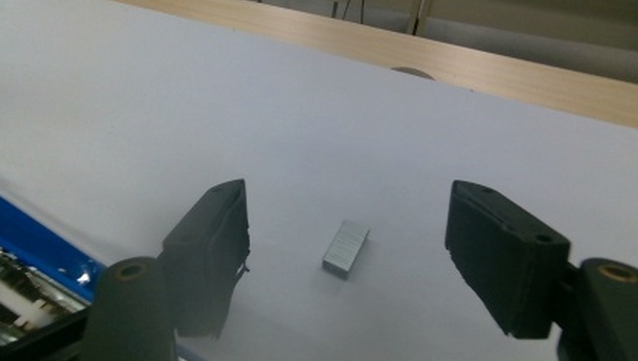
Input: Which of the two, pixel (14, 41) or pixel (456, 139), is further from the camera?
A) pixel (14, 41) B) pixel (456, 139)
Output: A
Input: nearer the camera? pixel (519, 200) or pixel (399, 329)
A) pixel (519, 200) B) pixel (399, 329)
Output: B
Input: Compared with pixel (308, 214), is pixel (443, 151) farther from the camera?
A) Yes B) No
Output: A
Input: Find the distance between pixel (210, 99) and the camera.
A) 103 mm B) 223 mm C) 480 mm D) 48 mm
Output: B
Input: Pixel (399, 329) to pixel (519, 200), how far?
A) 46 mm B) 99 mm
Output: B
